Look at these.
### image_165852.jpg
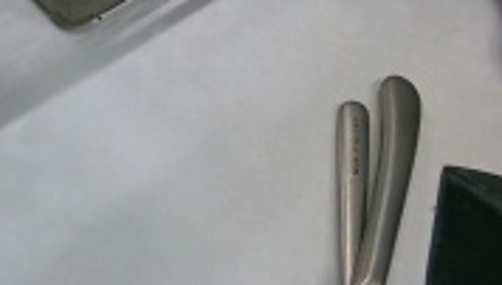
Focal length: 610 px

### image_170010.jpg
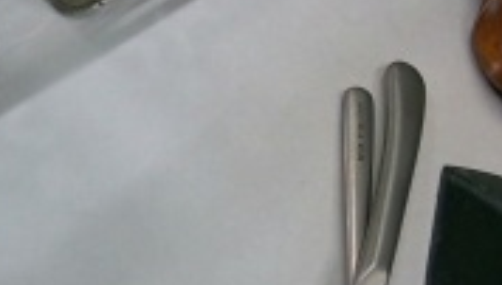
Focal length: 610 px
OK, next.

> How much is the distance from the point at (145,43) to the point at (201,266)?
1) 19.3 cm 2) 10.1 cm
2)
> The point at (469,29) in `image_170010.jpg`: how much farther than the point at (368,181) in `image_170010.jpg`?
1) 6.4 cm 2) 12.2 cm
1)
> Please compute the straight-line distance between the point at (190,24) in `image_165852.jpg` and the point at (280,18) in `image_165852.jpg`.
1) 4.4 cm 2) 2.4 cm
1)
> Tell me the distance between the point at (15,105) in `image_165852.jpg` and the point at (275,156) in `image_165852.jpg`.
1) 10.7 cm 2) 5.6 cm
1)
